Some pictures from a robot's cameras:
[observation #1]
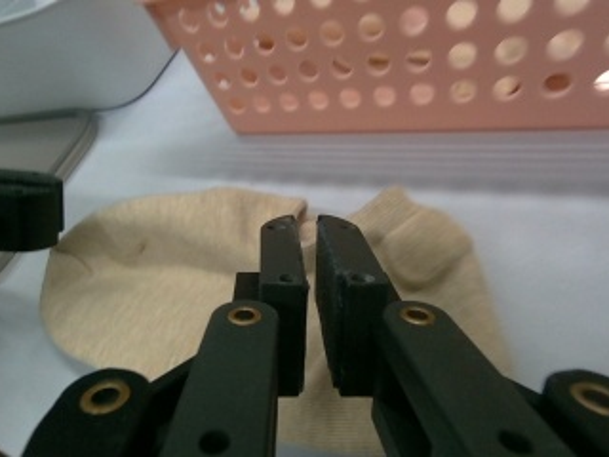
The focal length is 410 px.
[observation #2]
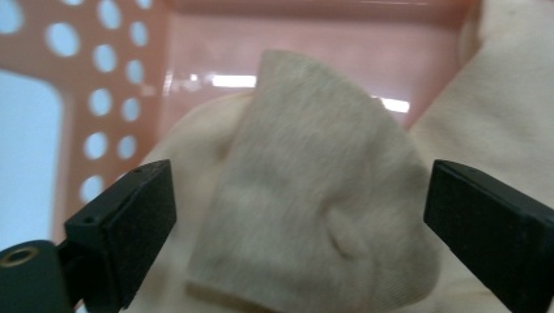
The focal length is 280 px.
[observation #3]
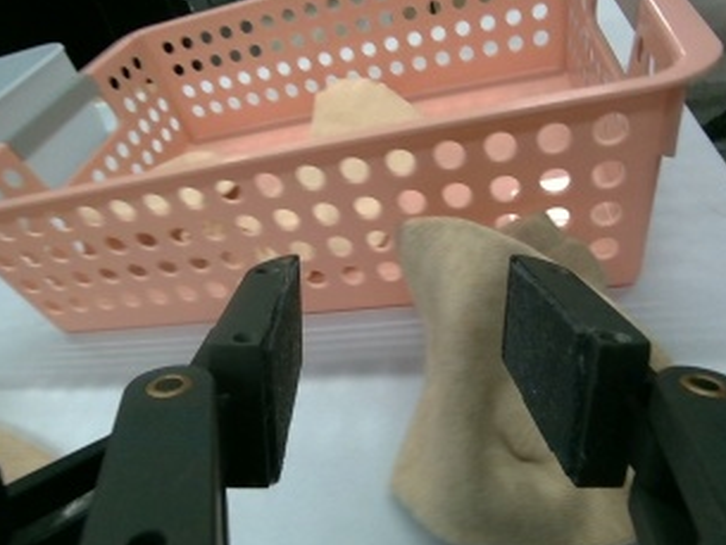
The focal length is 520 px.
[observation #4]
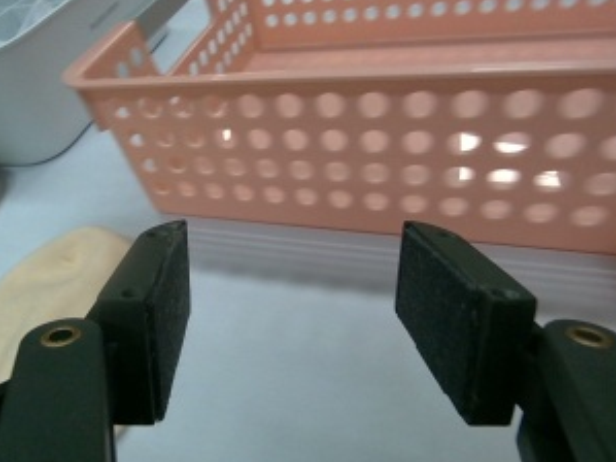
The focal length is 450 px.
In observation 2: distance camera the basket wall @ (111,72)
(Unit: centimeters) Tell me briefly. Maybe 10 centimeters.
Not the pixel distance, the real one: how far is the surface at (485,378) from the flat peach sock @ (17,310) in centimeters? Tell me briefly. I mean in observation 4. That's roughly 19 centimeters.
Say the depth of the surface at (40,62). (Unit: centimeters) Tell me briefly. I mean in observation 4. Looks like 26 centimeters.
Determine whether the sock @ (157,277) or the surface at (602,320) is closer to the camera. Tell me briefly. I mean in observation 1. Pretty sure it's the surface at (602,320).
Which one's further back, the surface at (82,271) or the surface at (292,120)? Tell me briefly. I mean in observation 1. It's the surface at (292,120).
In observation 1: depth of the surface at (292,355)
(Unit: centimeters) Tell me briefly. Roughly 8 centimeters from the viewpoint.
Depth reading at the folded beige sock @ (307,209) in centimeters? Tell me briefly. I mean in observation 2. The camera is 9 centimeters from the folded beige sock @ (307,209).
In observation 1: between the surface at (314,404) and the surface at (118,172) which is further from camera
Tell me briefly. The surface at (118,172) is more distant.
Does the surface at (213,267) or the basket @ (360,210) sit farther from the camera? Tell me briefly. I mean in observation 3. Looks like the surface at (213,267).
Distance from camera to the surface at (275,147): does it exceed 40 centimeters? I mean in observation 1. No
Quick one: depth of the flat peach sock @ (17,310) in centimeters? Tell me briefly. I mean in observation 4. Close to 19 centimeters.
